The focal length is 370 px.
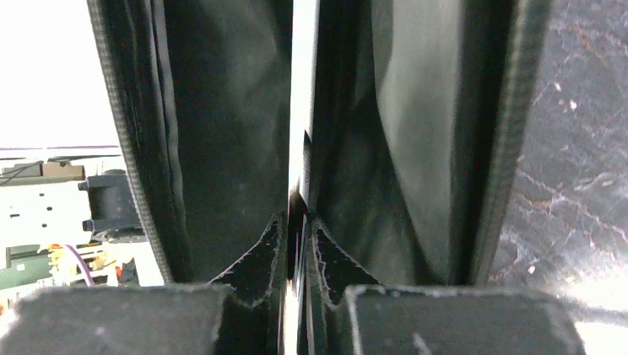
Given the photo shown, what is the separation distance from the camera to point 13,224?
13.96 inches

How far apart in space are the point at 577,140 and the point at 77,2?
637 millimetres

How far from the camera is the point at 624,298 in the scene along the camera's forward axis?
5.98 inches

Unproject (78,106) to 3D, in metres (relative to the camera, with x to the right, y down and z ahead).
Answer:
(-0.447, -0.134, 0.672)

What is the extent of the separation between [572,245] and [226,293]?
181mm

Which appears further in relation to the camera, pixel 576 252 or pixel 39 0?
pixel 39 0

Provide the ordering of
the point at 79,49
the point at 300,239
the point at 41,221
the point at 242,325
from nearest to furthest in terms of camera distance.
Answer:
1. the point at 242,325
2. the point at 300,239
3. the point at 41,221
4. the point at 79,49

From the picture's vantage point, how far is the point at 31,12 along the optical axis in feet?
1.662

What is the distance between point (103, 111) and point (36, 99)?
4.37 inches

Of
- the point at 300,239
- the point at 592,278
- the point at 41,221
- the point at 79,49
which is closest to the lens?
the point at 300,239

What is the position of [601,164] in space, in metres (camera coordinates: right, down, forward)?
(0.120, -0.005, 0.155)

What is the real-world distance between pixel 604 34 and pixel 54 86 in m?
0.743

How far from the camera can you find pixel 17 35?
524 mm

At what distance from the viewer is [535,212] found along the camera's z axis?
17.6 cm

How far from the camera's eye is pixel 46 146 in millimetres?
673

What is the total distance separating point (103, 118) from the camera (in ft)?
2.361

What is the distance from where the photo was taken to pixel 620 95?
0.485ft

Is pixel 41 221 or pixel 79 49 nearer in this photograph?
pixel 41 221

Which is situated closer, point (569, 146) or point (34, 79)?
point (569, 146)

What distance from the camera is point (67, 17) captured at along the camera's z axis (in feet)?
1.748

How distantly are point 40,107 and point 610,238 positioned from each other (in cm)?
79.9

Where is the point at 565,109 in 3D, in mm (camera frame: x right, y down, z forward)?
(110, -30, 163)

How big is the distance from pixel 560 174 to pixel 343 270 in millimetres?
132
